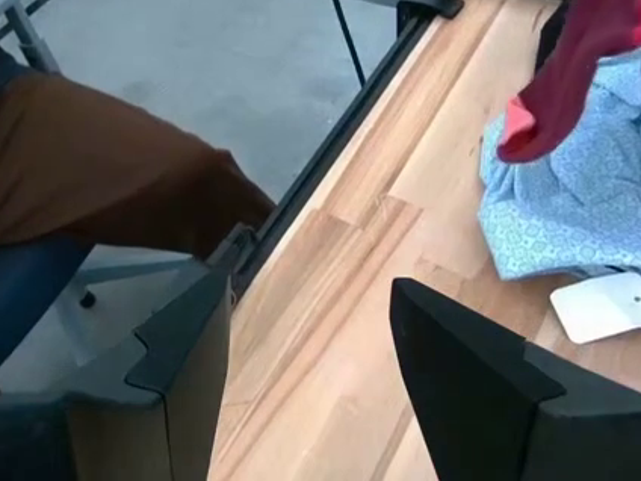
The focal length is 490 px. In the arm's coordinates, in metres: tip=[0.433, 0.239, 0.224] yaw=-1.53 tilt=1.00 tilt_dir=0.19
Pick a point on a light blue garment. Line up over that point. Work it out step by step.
Light blue garment: at (626, 203)
Where the gripper would land: (369, 463)
Gap right in the image ≈ 0.176 m
Gap up in the image ≈ 0.133 m
Image right, in the arm's axes = (cos(yaw), sin(yaw)) = (cos(-1.53), sin(-1.53)) = (0.041, -0.999)
Image up, in the arm's axes = (-sin(yaw), cos(yaw)) = (0.999, 0.041)
Move = gap right × image right + gap up × image up = 0.176 × (0.041, -0.999) + 0.133 × (0.999, 0.041) = (0.140, -0.170) m
Goal = tip + move = (0.433, 0.239) + (0.140, -0.170) = (0.573, 0.069) m
Length of the move = √(0.140² + (-0.170)²) = 0.220 m
Lined up to begin with (within 0.02 m)? 0.220 ≥ 0.02, so no
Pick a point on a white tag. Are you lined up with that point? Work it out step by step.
White tag: at (606, 306)
Where the gripper would land: (369, 463)
Gap right in the image ≈ 0.151 m
Gap up in the image ≈ 0.077 m
Image right, in the arm's axes = (cos(yaw), sin(yaw)) = (cos(-1.53), sin(-1.53)) = (0.041, -0.999)
Image up, in the arm's axes = (-sin(yaw), cos(yaw)) = (0.999, 0.041)
Move = gap right × image right + gap up × image up = 0.151 × (0.041, -0.999) + 0.077 × (0.999, 0.041) = (0.083, -0.148) m
Goal = tip + move = (0.433, 0.239) + (0.083, -0.148) = (0.516, 0.091) m
Length of the move = √(0.083² + (-0.148)²) = 0.170 m
Lined up (within 0.02 m)? 0.170 ≥ 0.02, so no
